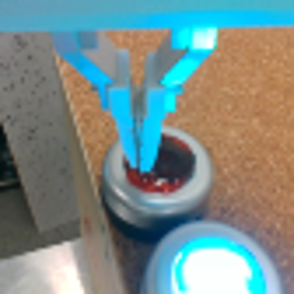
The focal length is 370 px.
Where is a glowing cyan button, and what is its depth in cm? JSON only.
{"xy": [204, 264], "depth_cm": 17.3}
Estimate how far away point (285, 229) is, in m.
0.238
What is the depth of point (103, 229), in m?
0.247
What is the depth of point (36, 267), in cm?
66.2
